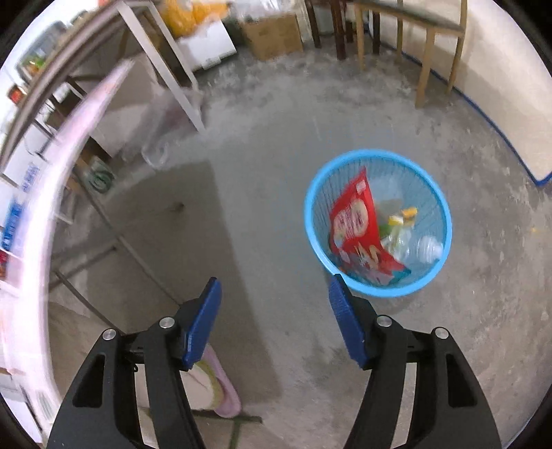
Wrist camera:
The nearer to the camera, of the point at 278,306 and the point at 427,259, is the point at 427,259.
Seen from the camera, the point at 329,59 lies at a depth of 859 mm.
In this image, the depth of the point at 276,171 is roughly 641 mm.
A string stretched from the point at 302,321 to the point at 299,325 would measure 13 mm.
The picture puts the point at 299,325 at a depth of 467 mm.
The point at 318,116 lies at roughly 693 mm from the camera.
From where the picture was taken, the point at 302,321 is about 469 mm away.
